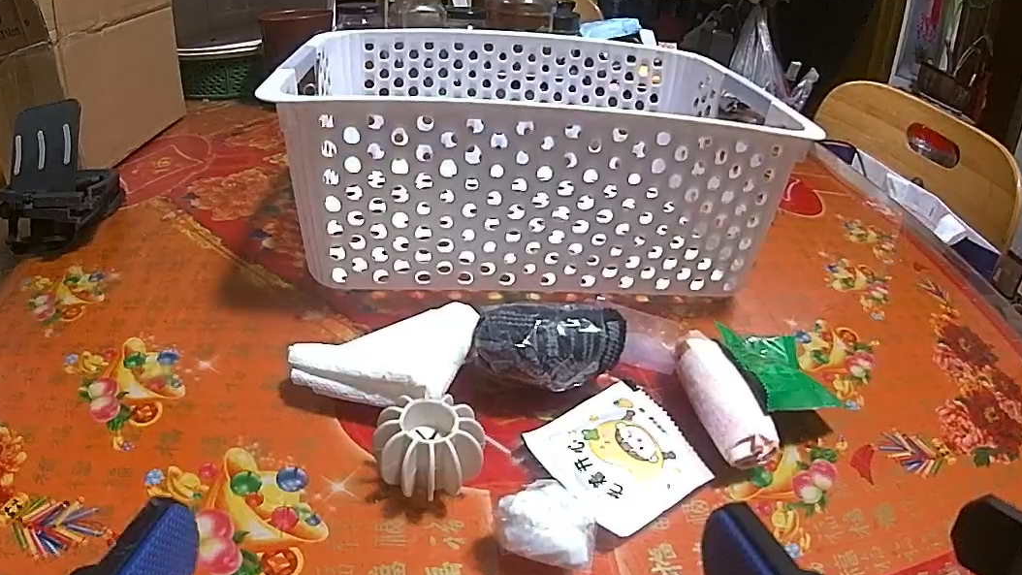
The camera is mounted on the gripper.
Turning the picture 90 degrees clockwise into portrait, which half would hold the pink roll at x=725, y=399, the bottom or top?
Bottom

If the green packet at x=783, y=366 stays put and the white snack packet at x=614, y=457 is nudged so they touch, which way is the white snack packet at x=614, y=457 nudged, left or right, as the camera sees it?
Right

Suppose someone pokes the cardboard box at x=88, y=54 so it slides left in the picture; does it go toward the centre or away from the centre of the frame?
Away from the centre

